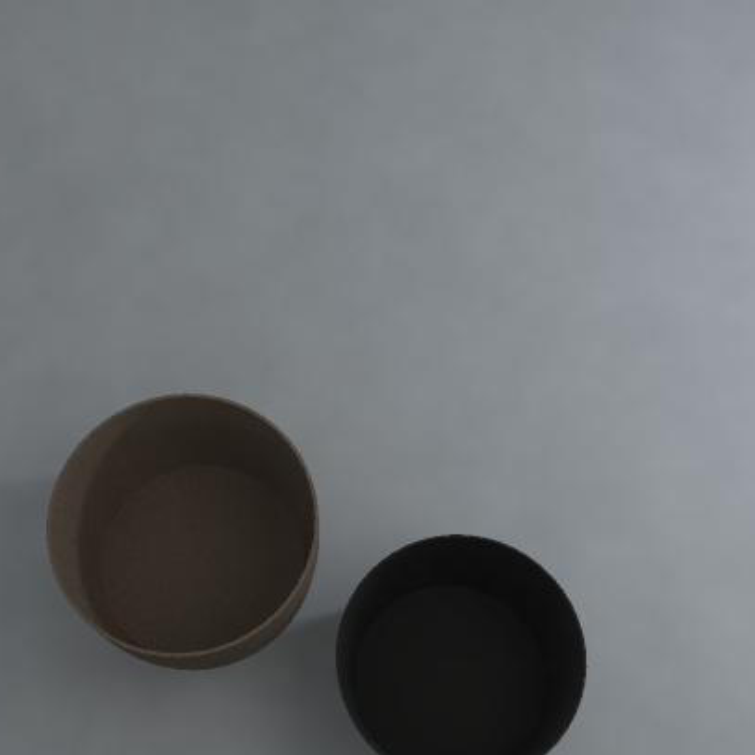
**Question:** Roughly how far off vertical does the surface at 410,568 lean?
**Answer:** 7°

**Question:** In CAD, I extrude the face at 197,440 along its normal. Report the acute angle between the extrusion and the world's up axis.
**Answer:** 82°

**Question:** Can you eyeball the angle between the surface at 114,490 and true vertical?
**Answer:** 11°

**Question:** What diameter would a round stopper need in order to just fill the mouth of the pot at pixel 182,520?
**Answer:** 17.7 cm

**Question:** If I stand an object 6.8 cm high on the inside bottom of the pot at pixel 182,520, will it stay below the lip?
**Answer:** yep

